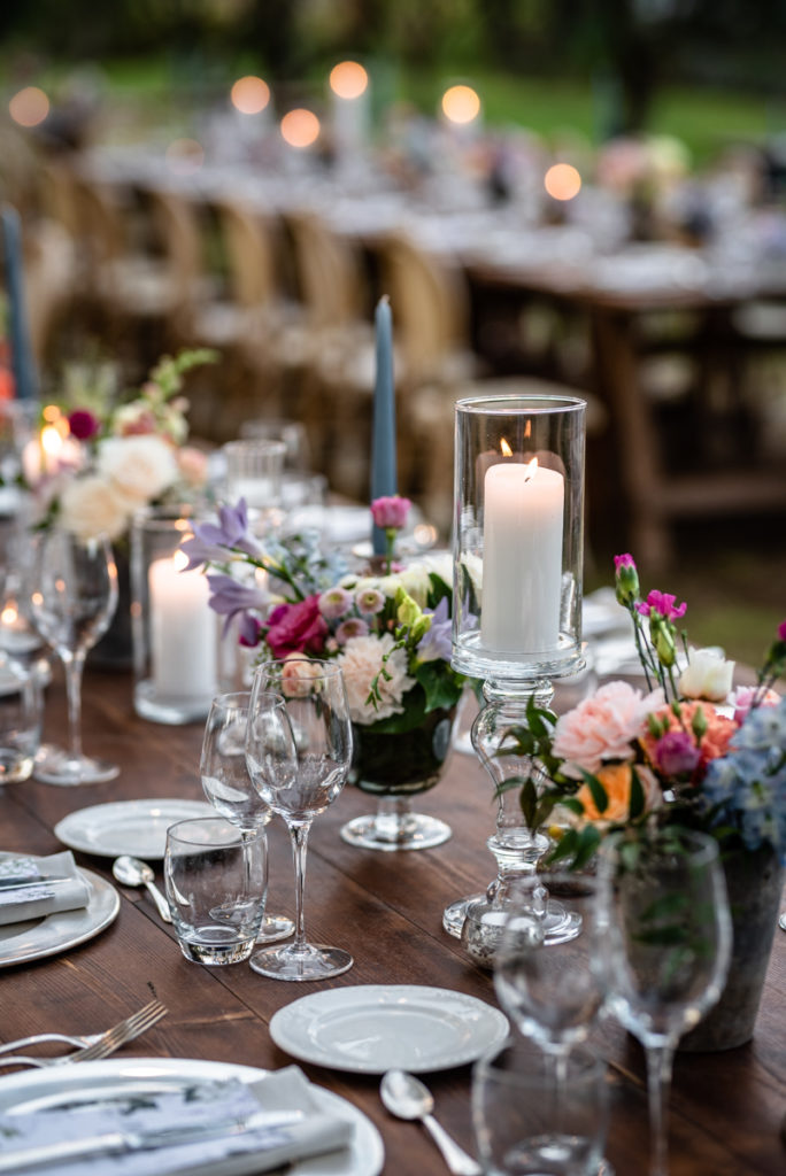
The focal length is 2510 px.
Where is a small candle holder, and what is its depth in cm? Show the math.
Position in the image: (518, 597)
Edges: (503, 903), (523, 400)
Apparent size = √((523 − 503)² + (903 − 400)²) = 503 px
True size ≈ 36.8 cm
Depth = focal length × true size / apparent size = 2510 × 36.8 / 503 = 183.6 cm
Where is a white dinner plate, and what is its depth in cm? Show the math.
Position in the image: (388, 1029)
Edges: (271, 1029), (508, 1027)
Apparent size = √((508 − 271)² + (1029 − 1027)²) = 237 px
True size ≈ 16.3 cm
Depth = focal length × true size / apparent size = 2510 × 16.3 / 237 = 172.6 cm
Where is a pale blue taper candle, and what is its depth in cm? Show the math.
Position in the image: (383, 418)
Edges: (380, 554), (385, 295)
Apparent size = √((385 − 380)² + (554 − 295)²) = 259 px
True size ≈ 21.8 cm
Depth = focal length × true size / apparent size = 2510 × 21.8 / 259 = 211.3 cm
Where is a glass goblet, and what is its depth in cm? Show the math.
Position in the image: (298, 783)
Edges: (298, 658), (300, 979)
Apparent size = √((300 − 298)² + (979 − 658)²) = 321 px
True size ≈ 22.8 cm
Depth = focal length × true size / apparent size = 2510 × 22.8 / 321 = 178.3 cm
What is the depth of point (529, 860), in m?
1.878
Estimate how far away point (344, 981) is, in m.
1.813
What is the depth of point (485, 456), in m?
1.839
